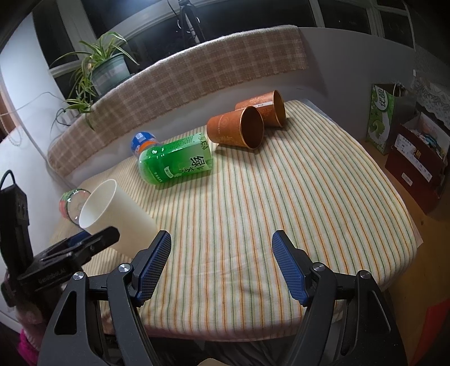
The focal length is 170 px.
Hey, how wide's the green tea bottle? 5.9 cm
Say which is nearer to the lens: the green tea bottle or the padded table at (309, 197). the padded table
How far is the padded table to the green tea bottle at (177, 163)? 19.6 cm
